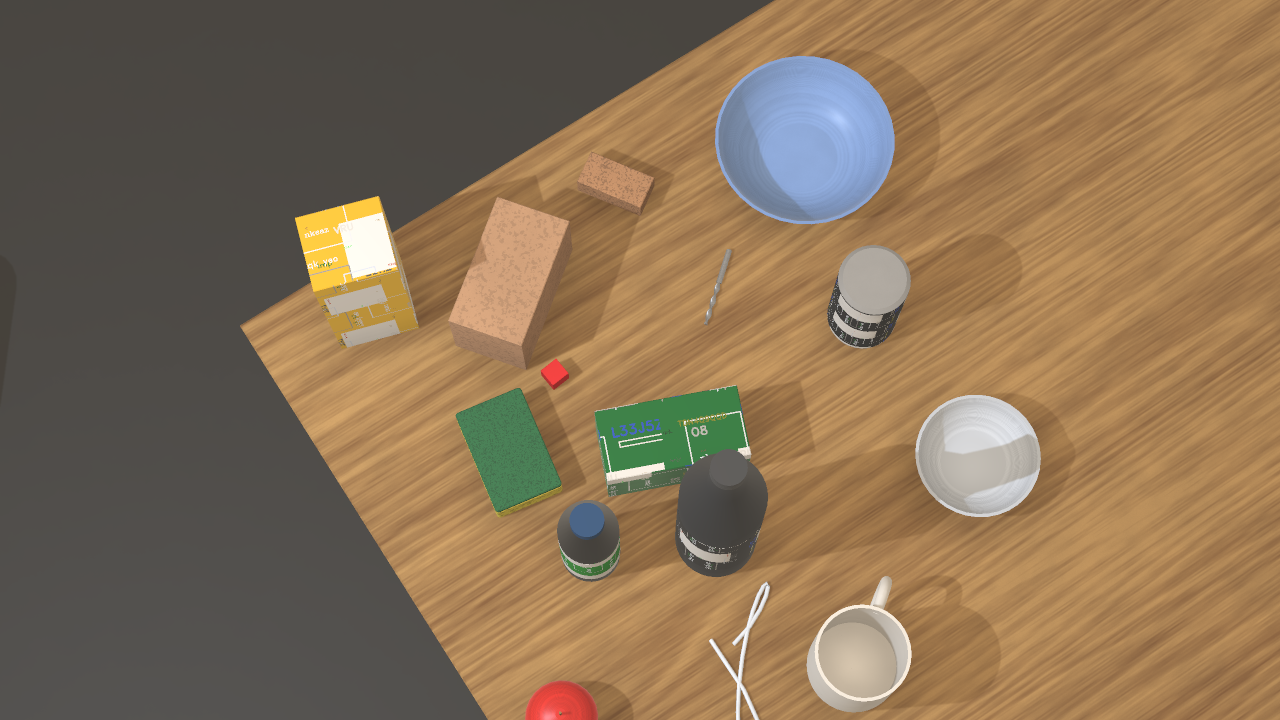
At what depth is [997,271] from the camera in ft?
6.714

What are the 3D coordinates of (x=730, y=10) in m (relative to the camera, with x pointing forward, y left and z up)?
(3.116, -0.133, 0.514)

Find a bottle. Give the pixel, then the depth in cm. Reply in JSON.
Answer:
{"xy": [720, 513], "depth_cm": 175.7}

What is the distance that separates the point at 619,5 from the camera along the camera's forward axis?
122.77 inches

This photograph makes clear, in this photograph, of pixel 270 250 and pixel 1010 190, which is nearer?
pixel 1010 190

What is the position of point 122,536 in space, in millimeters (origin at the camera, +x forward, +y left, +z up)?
(2909, 710, -242)

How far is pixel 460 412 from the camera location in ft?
6.484

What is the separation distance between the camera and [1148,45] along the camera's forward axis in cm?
210.9

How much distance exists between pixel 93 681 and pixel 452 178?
85.8 cm

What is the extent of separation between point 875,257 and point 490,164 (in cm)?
122.4

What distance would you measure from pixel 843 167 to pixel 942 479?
32.3cm

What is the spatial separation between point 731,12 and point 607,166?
1.130 metres

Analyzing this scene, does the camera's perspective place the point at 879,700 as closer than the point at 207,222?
Yes

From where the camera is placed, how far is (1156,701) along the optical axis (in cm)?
193.8

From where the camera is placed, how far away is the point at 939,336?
79.89 inches

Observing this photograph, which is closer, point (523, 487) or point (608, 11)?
point (523, 487)

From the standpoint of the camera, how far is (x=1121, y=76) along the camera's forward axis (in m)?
2.100

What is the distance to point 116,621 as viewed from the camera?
113.29 inches
